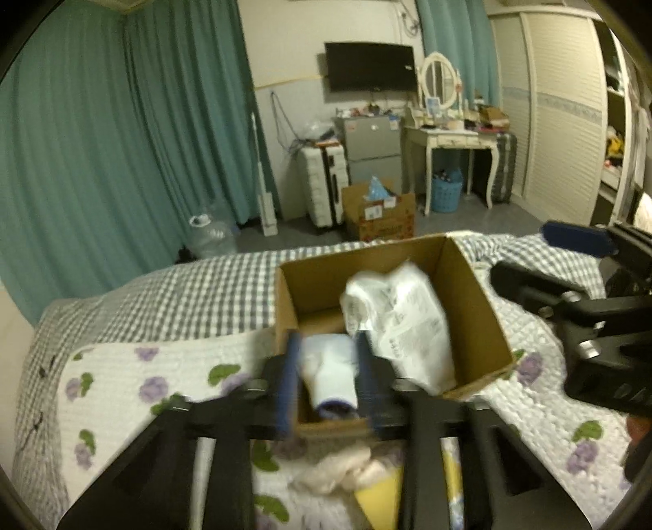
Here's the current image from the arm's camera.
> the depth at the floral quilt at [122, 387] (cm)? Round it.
24 cm
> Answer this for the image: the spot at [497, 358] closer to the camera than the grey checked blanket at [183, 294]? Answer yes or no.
Yes
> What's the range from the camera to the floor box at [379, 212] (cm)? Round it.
146 cm
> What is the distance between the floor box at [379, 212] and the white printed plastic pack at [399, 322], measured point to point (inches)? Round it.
51 in
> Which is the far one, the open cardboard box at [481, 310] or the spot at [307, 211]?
The spot at [307, 211]
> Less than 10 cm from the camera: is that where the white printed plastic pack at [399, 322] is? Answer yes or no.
No
